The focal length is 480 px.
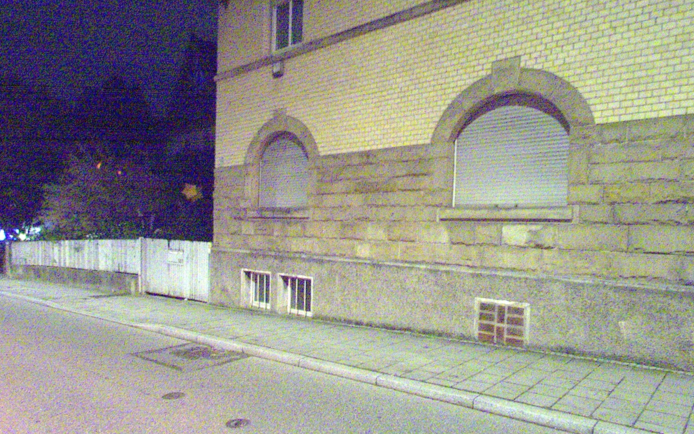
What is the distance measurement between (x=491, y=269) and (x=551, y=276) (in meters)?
0.80

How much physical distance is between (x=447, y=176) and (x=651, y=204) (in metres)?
2.60

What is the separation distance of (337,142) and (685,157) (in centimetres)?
512

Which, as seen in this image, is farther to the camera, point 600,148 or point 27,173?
point 27,173

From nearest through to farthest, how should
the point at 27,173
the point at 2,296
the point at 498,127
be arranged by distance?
1. the point at 498,127
2. the point at 2,296
3. the point at 27,173

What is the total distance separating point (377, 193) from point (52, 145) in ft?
90.9

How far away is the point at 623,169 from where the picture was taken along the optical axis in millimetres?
5473

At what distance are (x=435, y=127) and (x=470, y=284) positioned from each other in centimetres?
229

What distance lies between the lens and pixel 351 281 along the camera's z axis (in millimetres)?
8121

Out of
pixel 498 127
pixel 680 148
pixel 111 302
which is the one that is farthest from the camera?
pixel 111 302

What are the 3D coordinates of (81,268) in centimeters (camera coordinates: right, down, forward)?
(-888, 167, 1619)

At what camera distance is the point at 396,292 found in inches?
292

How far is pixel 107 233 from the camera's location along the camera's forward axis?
16.3 metres

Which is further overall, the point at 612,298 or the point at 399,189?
the point at 399,189

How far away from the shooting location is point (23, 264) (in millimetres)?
20446

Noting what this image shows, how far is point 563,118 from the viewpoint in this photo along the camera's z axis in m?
6.18

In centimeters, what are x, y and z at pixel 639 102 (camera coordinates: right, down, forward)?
(329, -125, 545)

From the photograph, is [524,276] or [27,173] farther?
[27,173]

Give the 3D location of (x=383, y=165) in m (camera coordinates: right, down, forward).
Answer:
(0.58, -0.80, 7.78)

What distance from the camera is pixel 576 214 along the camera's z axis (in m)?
5.78

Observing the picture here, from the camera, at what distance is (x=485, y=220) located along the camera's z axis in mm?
6595

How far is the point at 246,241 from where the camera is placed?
1011 centimetres

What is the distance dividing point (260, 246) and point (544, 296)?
18.8ft
